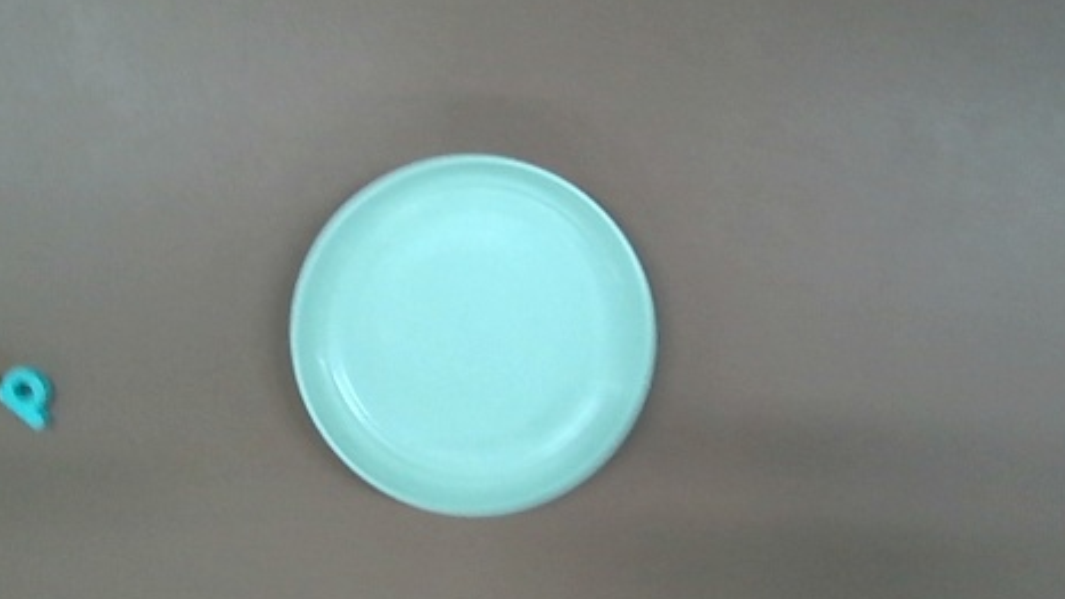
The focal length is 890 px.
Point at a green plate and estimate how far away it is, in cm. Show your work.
Position in the image: (471, 334)
Edges: (310, 417), (635, 254)
Apparent size = √((635 - 310)² + (417 - 254)²) = 364 px
Real size ≈ 20.1 cm
Depth = focal length · real size / apparent size = 890 · 20.1 / 364 = 49.1 cm
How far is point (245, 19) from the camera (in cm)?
48.7
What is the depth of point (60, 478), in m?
0.52
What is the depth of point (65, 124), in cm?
49.1
